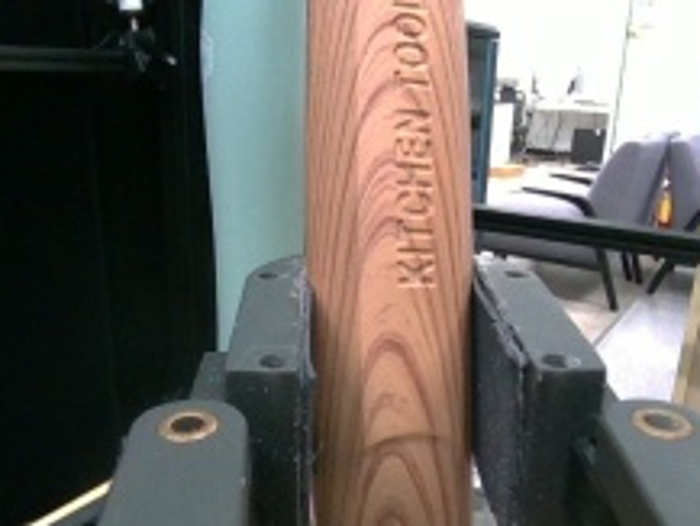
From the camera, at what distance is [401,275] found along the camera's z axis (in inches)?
3.63

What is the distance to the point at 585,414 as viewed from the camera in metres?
0.075

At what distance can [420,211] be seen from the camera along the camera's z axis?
9.4 centimetres

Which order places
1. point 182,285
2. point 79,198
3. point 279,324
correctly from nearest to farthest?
1. point 279,324
2. point 79,198
3. point 182,285

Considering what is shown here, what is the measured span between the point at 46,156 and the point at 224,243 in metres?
1.229

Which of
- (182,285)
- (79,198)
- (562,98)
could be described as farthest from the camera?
(562,98)

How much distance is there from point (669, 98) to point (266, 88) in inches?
201.95

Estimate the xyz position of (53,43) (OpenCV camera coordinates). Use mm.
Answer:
(-512, -377, 1221)

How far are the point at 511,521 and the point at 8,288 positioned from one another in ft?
4.323

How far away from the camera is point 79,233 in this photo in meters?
1.339

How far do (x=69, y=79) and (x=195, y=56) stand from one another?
23.2 cm

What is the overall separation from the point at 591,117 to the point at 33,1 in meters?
4.395

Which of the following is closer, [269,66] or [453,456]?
[453,456]

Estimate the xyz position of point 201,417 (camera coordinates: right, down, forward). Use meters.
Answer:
(-0.015, 0.016, 0.072)

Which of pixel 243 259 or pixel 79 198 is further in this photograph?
pixel 79 198

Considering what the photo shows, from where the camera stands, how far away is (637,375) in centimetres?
248.3

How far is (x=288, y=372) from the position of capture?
74 millimetres

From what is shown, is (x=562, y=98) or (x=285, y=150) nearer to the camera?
(x=285, y=150)

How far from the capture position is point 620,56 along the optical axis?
4753mm

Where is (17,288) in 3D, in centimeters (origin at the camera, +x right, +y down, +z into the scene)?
(-59.8, 4.7, 125.4)

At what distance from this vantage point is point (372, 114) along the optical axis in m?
0.095

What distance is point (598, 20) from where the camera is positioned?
4.819 m
